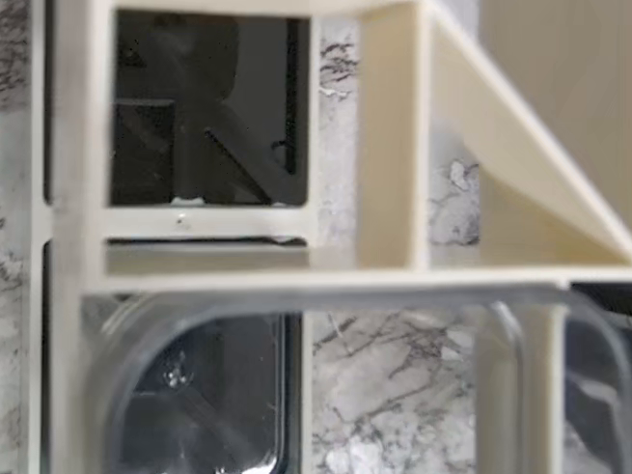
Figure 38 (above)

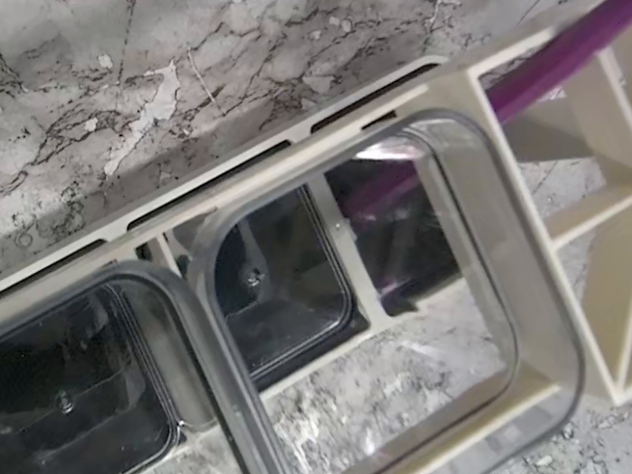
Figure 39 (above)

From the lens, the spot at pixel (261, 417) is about 15 cm away.
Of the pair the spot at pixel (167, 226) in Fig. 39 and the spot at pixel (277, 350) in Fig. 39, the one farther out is the spot at pixel (277, 350) in Fig. 39.
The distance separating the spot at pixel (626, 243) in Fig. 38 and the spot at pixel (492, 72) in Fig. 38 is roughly 3 cm.
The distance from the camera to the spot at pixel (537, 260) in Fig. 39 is 17 cm.
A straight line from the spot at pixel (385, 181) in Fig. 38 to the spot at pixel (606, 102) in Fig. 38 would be 4 cm long.
